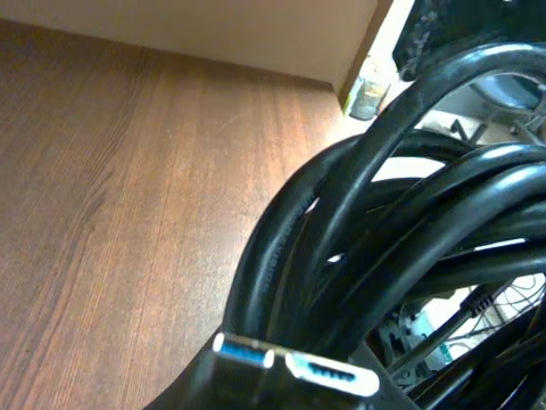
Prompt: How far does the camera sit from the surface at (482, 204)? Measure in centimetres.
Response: 8

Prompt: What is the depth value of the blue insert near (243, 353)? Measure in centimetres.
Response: 7

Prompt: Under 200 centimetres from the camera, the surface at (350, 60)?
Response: Yes.

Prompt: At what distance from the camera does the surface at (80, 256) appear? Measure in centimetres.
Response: 41

